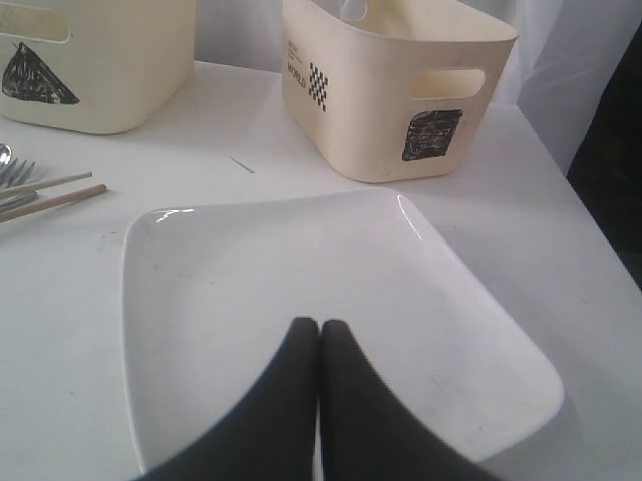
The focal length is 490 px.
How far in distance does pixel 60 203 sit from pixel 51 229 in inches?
1.16

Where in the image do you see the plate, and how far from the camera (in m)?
(302, 252), 0.418 m

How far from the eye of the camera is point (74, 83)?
0.474m

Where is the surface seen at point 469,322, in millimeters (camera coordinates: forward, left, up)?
(377, -114, -78)

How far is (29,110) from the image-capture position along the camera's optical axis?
1.647ft

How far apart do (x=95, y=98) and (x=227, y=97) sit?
190mm

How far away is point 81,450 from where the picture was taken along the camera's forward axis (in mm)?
270

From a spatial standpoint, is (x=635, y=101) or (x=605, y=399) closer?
(x=605, y=399)

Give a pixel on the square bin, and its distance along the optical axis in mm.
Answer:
(391, 100), 441 mm

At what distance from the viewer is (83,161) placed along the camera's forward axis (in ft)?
1.597

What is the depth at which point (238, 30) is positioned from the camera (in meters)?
0.729

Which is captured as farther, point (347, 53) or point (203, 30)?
point (203, 30)

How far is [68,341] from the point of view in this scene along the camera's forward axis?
32.3 centimetres

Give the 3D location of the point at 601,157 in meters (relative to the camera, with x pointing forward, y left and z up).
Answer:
(1.015, -0.573, 0.124)

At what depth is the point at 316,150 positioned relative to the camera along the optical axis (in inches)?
22.14

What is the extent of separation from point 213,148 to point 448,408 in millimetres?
356

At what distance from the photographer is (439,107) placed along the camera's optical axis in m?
0.466

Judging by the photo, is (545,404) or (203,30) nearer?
(545,404)

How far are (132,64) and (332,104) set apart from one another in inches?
7.80
